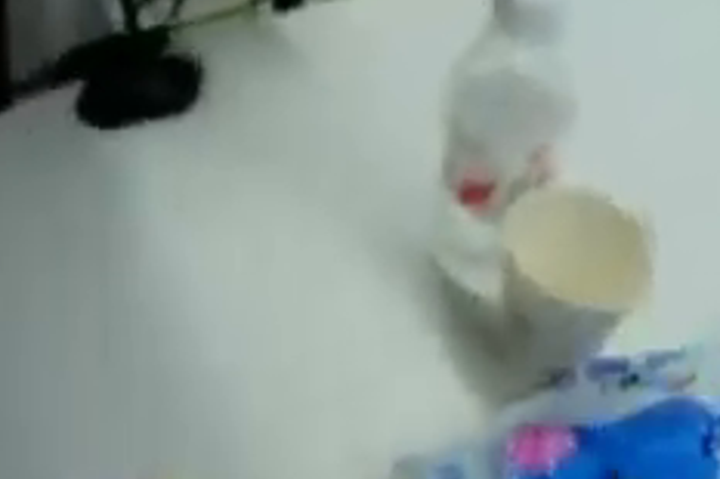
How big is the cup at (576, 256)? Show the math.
Real span ≈ 8.4 cm
Endpoints: (576, 190), (576, 366)
Span in pixels = 366 - 190 = 176 px
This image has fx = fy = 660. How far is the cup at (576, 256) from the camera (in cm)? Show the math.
Depth = focal length × real span / span in pixels = 660 × 8.4 / 176 = 31.5 cm
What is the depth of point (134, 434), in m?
0.296
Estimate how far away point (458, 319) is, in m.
0.350
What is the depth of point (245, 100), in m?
0.484
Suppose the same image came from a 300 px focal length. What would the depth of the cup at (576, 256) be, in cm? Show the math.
Depth = focal length × real span / span in pixels = 300 × 8.4 / 176 = 14.3 cm
